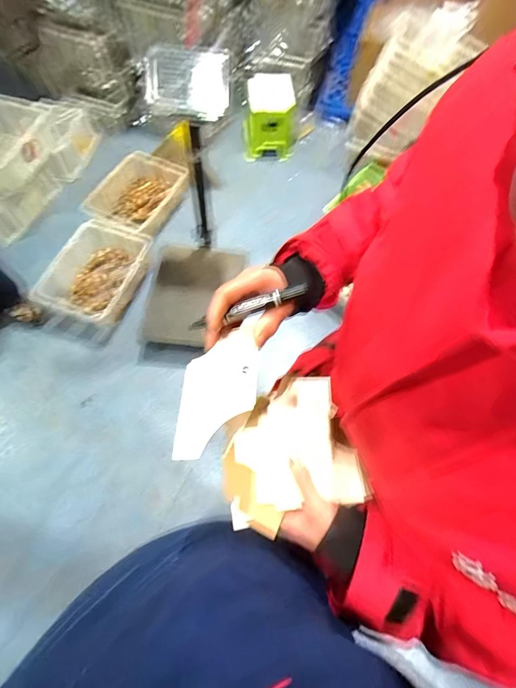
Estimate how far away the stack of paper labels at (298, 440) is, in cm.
38.0
